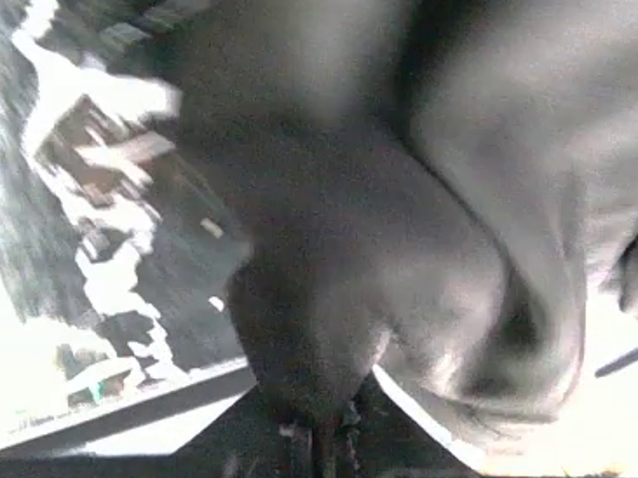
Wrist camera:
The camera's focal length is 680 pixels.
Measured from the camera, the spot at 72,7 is 6.8 cm away.
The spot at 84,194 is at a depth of 9.7 cm.
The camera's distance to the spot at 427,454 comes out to 8.0 cm.
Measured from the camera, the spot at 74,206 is 9.9 cm away.
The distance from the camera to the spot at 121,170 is 9.5 cm.
